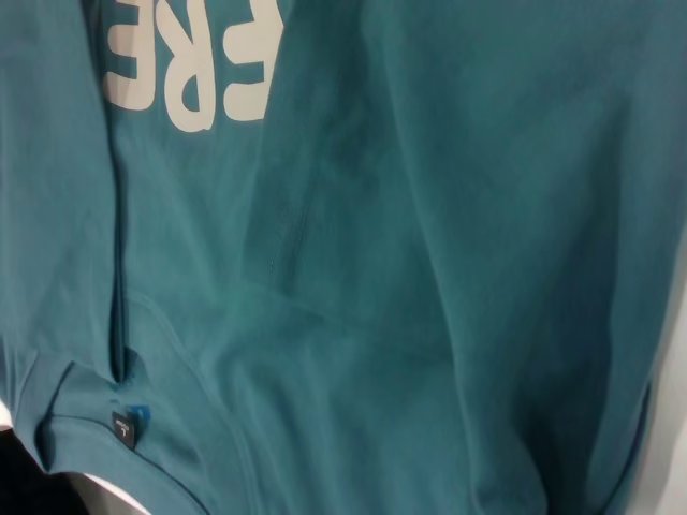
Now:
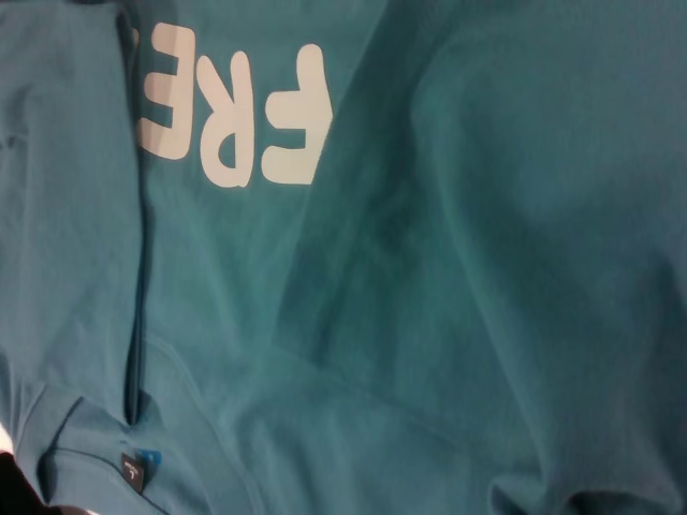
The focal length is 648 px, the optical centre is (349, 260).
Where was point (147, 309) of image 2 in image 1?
[126, 265]
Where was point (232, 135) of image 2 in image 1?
[193, 78]
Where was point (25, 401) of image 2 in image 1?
[19, 372]
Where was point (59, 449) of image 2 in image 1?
[55, 416]
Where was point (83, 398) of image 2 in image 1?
[73, 363]
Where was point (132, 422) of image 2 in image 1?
[120, 379]
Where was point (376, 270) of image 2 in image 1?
[336, 193]
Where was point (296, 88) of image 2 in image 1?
[251, 19]
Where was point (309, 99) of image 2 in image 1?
[264, 28]
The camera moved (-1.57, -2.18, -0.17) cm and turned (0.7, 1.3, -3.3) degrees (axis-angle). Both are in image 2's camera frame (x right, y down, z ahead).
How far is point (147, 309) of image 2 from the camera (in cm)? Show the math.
In image 1: (126, 265)
Lens distortion: small
Without the rotation = (126, 265) rotated by (-0.7, -1.3, 3.3) degrees = (109, 260)
Disparity in y = 260 - 309 = -49 px
Pixels from centre = 260 - 260 = 0 px
Depth = (focal length * move down - pixels from centre * move ahead) / disparity = (648 * (-2.18) - 0 * (-0.17)) / (-49) = (-1412.64 - 0) / (-49) = -1412.64 / (-49) = 28.8 cm
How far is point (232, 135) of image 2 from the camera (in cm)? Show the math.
In image 1: (193, 78)
Lens distortion: small
Without the rotation = (193, 78) rotated by (-0.7, -1.3, 3.3) degrees = (188, 76)
Disparity in y = 76 - 135 = -59 px
Pixels from centre = 76 - 260 = -184 px
Depth = (focal length * move down - pixels from centre * move ahead) / disparity = (648 * (-2.18) - (-184) * (-0.17)) / (-59) = (-1412.64 - 31.28) / (-59) = -1443.92 / (-59) = 24.5 cm
